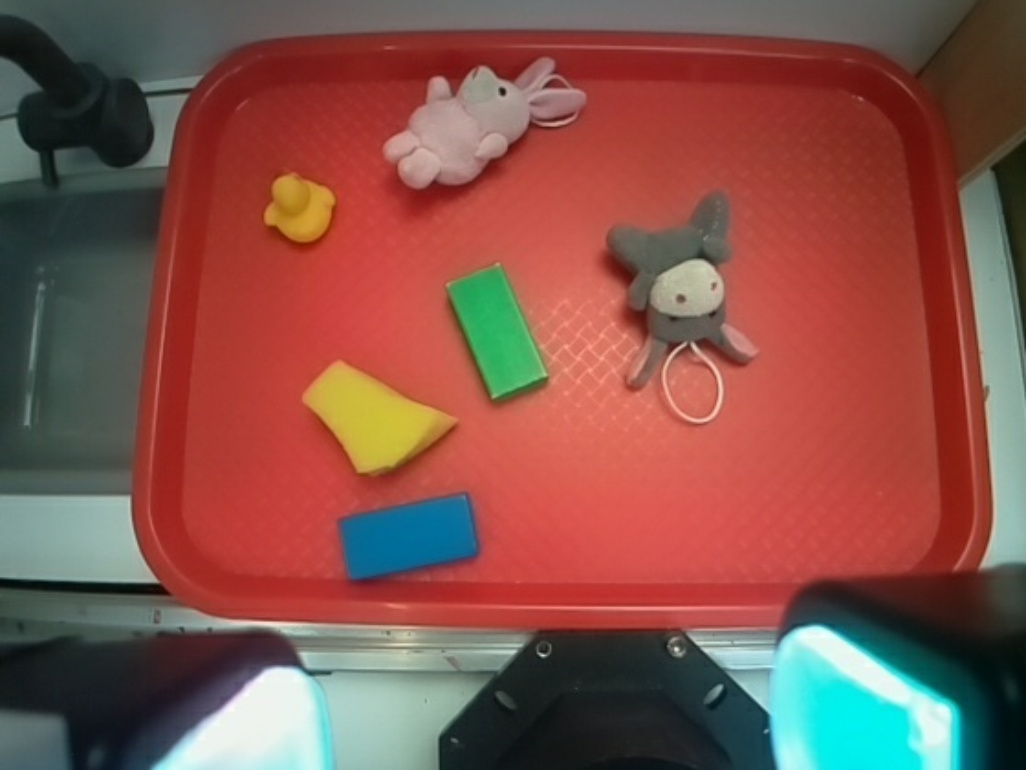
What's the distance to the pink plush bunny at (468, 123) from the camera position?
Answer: 27.9 cm
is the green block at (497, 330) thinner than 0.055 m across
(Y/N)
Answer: Y
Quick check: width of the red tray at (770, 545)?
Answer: 40.2 cm
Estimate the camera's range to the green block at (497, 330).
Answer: 28.1 cm
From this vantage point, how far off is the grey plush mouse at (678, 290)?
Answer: 26.2 cm
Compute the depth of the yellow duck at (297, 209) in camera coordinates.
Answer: 28.8 cm
